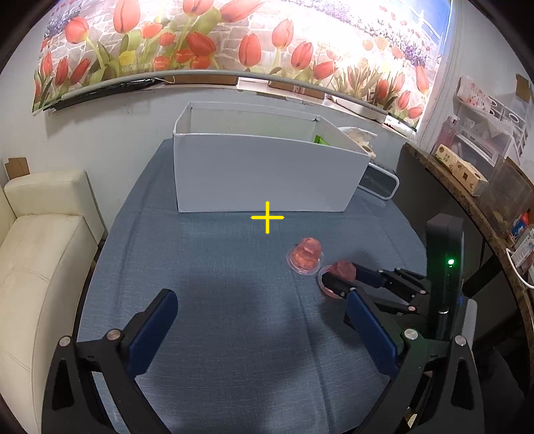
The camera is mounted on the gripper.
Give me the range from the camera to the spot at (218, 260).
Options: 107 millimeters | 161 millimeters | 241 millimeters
241 millimeters
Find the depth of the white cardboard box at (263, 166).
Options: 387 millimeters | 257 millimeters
257 millimeters
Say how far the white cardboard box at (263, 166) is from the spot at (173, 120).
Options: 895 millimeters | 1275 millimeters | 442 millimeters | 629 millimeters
442 millimeters
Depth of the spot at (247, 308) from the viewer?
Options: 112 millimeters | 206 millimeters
206 millimeters
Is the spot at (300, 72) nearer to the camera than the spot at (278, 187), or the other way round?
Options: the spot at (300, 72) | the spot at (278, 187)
the spot at (278, 187)
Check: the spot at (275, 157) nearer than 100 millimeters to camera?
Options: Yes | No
No
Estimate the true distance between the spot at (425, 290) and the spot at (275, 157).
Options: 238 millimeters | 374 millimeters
238 millimeters
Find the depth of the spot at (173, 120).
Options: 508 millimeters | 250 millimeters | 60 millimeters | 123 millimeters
508 millimeters
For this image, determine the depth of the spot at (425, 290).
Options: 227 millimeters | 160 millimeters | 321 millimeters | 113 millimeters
160 millimeters
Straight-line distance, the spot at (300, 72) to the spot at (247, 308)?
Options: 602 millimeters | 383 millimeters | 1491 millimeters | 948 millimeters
602 millimeters
